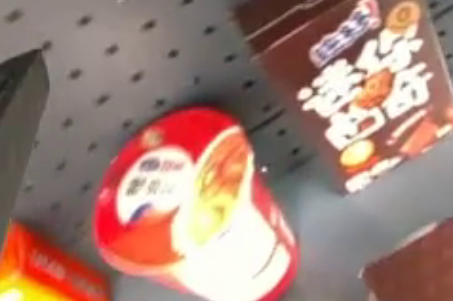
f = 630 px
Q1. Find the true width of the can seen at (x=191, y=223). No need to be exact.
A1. About 12 cm.

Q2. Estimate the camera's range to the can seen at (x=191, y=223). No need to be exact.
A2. About 33 cm.

